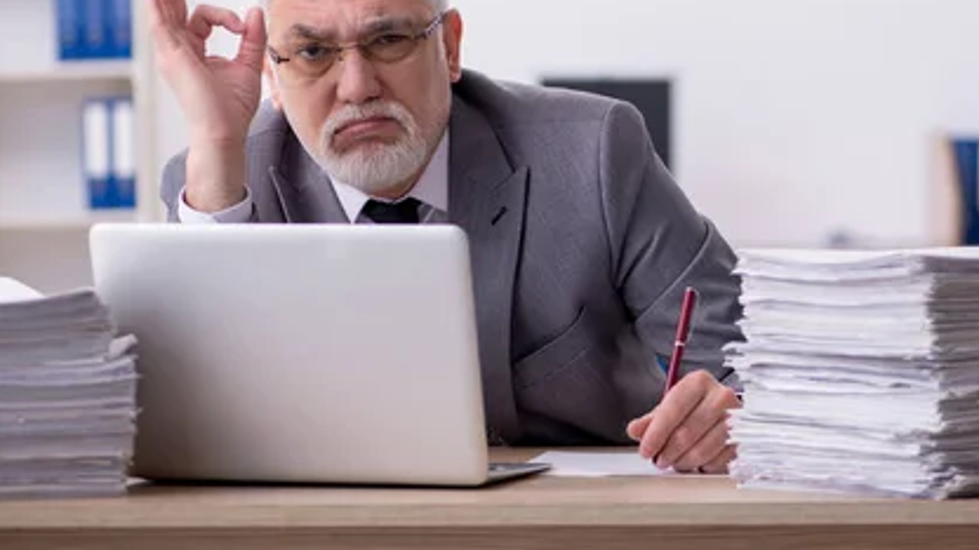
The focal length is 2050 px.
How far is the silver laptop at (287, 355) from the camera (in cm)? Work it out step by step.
Edges: (131, 457), (542, 463)
Actual size ≈ 35.4 cm
Apparent size = √((542 − 131)² + (463 − 457)²) = 411 px
Depth = focal length × actual size ÷ apparent size = 2050 × 35.4 ÷ 411 = 176.6 cm
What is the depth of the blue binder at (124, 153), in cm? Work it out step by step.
Edges: (121, 97), (124, 208)
Actual size ≈ 31.5 cm
Apparent size = √((124 − 121)² + (208 − 97)²) = 111 px
Depth = focal length × actual size ÷ apparent size = 2050 × 31.5 ÷ 111 = 581.8 cm
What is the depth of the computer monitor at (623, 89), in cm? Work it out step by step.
Edges: (540, 78), (672, 166)
Actual size ≈ 46.2 cm
Apparent size = √((672 − 540)² + (166 − 78)²) = 159 px
Depth = focal length × actual size ÷ apparent size = 2050 × 46.2 ÷ 159 = 595.7 cm
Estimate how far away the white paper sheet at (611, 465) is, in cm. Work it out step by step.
Edges: (548, 471), (674, 471)
Actual size ≈ 12.3 cm
Apparent size = 674 − 548 = 126 px
Depth = focal length × actual size ÷ apparent size = 2050 × 12.3 ÷ 126 = 200.1 cm
